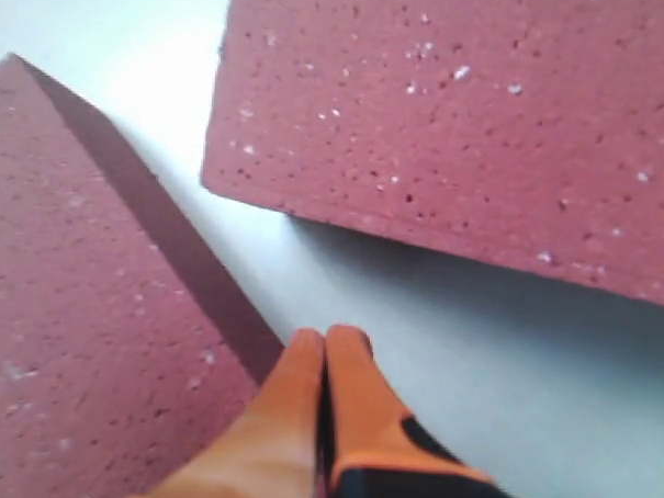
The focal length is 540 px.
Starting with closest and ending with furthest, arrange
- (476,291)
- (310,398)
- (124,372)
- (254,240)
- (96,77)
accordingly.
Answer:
(310,398), (124,372), (476,291), (254,240), (96,77)

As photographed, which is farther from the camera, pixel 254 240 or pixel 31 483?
pixel 254 240

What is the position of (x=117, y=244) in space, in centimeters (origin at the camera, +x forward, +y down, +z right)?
(17.0, -0.2, -6.7)

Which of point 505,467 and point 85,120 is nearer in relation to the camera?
point 505,467

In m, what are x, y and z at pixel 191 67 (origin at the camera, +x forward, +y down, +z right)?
(0.242, -0.082, -0.063)

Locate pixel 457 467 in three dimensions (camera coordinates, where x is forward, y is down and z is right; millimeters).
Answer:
(70, 27, 16)

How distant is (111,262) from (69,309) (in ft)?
0.07

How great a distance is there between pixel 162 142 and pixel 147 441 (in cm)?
13.1

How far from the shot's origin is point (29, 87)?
0.19 m

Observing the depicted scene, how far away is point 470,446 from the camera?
18.4 centimetres

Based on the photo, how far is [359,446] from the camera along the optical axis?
7.4 cm

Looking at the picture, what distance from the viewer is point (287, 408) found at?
84mm

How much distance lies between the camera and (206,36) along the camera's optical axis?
24.3 centimetres

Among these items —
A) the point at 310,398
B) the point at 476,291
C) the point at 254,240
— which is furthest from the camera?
the point at 254,240

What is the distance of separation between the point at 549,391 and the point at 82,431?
145 mm

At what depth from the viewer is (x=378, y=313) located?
0.20 meters

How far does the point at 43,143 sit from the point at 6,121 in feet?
0.07

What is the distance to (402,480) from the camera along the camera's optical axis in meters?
0.07

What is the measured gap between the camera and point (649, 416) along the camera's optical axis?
0.561 feet

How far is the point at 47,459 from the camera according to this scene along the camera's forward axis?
16.5 cm

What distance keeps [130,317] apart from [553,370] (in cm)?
13.5

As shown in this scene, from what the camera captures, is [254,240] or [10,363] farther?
[254,240]
